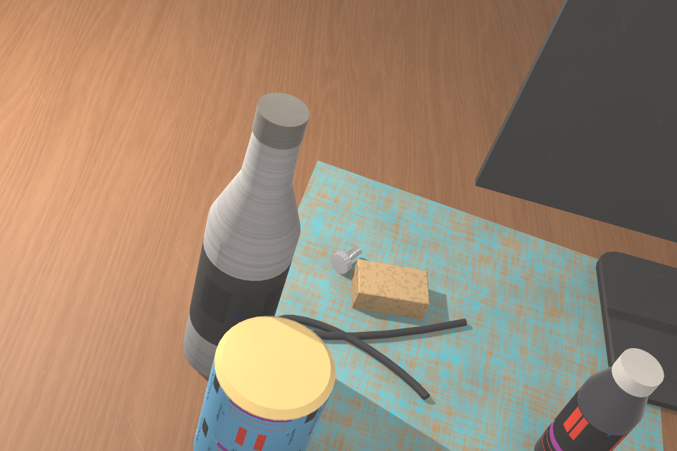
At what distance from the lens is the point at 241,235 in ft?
1.66

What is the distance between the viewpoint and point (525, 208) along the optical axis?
833 mm

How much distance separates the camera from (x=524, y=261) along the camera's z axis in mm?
779

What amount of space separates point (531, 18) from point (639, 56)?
0.58m

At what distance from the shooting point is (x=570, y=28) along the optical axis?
0.56 meters

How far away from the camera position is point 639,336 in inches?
28.85

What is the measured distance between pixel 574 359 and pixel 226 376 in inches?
13.80

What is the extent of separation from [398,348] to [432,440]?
0.08 m

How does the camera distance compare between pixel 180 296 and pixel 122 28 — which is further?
pixel 122 28

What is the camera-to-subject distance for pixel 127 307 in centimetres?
63.3

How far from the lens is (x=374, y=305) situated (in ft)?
2.24

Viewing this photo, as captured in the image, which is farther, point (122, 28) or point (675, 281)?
point (122, 28)

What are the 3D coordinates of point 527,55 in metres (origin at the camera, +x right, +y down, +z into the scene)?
(0.238, -0.214, 1.046)

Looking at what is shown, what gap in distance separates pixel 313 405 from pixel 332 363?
34mm

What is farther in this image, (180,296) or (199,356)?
(180,296)

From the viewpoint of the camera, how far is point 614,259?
79.7 centimetres

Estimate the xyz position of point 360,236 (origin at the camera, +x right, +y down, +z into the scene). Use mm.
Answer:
(20, 10, 748)
